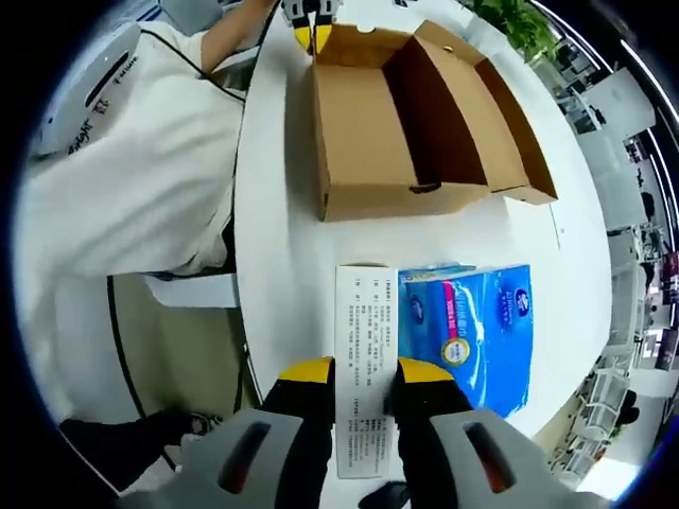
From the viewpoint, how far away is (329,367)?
9.1 cm

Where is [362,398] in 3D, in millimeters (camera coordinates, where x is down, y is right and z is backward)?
(61, 2, -84)

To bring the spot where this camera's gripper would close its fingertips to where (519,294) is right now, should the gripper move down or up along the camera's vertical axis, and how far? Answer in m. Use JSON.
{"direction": "up", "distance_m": 0.029}

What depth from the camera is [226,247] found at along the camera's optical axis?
0.947 ft

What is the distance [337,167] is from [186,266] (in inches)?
11.40

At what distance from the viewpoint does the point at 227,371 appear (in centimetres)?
80.2

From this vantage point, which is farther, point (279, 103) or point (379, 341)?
point (279, 103)

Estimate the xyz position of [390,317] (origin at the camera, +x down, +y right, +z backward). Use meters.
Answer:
(0.026, 0.015, -0.095)

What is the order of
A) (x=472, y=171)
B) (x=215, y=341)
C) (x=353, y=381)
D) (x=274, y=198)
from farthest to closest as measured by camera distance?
(x=215, y=341), (x=274, y=198), (x=472, y=171), (x=353, y=381)

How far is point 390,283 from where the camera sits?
0.098 metres

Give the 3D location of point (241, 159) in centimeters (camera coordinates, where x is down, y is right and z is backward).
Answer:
(-11.9, -14.0, -22.4)

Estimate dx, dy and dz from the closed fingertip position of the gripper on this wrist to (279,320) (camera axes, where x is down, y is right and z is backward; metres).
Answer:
(0.009, -0.091, -0.085)

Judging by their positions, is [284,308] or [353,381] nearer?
[353,381]

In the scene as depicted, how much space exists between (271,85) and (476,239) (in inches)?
15.02

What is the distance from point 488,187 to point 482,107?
0.533 feet

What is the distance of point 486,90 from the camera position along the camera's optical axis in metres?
0.257

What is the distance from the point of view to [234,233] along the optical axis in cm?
21.4

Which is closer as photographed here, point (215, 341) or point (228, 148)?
point (228, 148)

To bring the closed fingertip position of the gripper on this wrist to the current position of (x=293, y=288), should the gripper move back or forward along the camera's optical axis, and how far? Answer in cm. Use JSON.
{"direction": "forward", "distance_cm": 9.2}

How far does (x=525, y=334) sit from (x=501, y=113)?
0.347 m

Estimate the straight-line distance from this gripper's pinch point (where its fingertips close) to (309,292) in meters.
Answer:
0.115

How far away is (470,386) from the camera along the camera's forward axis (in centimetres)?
11.6

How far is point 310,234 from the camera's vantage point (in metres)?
0.231

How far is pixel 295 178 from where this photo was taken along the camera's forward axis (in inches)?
9.27

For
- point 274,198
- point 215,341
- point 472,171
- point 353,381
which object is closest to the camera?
point 353,381

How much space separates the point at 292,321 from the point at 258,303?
4.0cm

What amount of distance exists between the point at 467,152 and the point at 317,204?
0.173 metres
